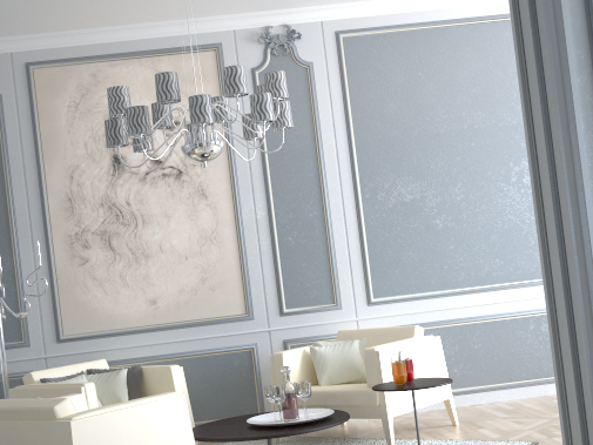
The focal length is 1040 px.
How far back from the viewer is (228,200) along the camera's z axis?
6867 millimetres

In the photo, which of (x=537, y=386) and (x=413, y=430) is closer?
(x=413, y=430)

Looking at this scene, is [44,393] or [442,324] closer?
[44,393]

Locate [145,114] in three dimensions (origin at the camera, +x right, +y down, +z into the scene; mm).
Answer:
(-748, -532, 5125)

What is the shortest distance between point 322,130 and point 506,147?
4.11 ft

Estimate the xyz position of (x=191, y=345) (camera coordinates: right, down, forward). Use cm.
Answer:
(-69, 81, 678)

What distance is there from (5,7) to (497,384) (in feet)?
13.0

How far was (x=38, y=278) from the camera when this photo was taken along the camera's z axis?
6196 millimetres

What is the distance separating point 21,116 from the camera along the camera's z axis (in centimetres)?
674

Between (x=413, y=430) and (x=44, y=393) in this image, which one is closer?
(x=44, y=393)

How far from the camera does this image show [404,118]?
7038 mm

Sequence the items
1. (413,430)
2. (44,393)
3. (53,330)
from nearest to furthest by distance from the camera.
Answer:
1. (44,393)
2. (413,430)
3. (53,330)

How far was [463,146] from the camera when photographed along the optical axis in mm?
7075

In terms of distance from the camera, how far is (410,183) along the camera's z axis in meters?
7.02

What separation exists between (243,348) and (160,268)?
2.49 feet

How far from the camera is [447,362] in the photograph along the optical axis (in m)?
6.98

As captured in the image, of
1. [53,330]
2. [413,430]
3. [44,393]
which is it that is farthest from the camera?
[53,330]

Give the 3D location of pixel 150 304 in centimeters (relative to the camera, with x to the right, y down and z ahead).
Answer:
(-95, 54, 677)

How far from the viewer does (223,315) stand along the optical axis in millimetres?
6819

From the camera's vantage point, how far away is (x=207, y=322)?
6791 mm

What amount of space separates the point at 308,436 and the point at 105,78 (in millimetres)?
2664

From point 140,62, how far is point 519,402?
3347 millimetres

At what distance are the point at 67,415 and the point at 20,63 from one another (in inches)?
128
